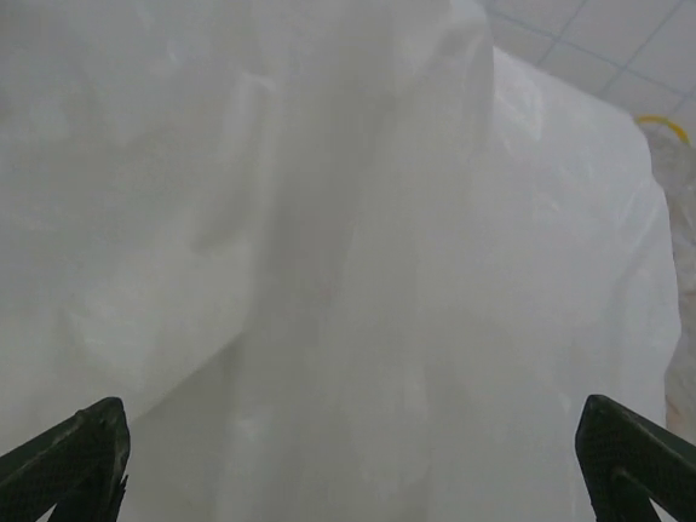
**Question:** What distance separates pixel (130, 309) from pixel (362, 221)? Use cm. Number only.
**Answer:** 14.3

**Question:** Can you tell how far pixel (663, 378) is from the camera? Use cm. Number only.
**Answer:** 29.7

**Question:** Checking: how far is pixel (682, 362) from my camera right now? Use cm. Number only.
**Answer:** 30.8

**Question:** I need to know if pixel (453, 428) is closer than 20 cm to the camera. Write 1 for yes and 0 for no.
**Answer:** 0

